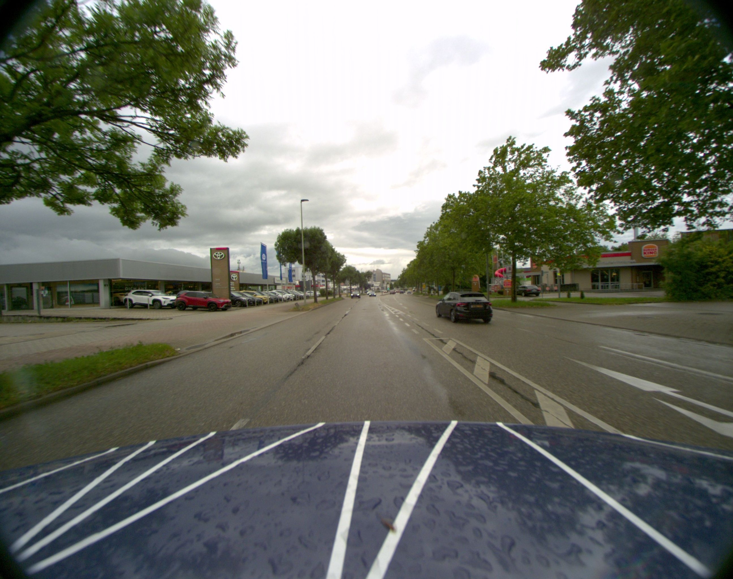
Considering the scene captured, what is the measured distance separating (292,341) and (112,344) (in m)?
6.20

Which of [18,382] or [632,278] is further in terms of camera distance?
[632,278]

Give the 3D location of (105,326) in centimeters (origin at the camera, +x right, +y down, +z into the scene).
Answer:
(-1372, 179, 1343)

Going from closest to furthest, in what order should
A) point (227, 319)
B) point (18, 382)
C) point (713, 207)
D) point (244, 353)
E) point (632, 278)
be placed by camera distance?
point (18, 382), point (244, 353), point (713, 207), point (227, 319), point (632, 278)

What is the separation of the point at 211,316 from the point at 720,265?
33039 millimetres

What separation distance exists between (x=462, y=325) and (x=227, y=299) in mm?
19212

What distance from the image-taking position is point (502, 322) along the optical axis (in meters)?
10.1

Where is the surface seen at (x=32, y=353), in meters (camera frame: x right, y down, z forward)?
(-9.94, 1.82, 7.62)

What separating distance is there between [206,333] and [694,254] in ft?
92.3

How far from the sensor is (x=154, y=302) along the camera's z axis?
69.0ft

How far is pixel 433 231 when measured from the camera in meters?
38.3

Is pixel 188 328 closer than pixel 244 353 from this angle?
No

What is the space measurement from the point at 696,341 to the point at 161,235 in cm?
1513

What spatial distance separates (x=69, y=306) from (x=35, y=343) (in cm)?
1811

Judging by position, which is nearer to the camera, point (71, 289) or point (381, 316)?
point (381, 316)

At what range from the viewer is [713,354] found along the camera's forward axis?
642 cm

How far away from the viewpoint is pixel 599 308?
16427 millimetres

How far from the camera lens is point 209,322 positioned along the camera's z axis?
14.7m

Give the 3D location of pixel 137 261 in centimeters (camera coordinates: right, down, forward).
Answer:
(-1924, -259, 2147)

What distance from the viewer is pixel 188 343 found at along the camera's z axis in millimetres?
8915

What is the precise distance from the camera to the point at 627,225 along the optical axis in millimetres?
10170

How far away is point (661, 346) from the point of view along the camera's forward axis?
7.29 meters

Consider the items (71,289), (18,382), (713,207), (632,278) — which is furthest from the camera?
(632,278)
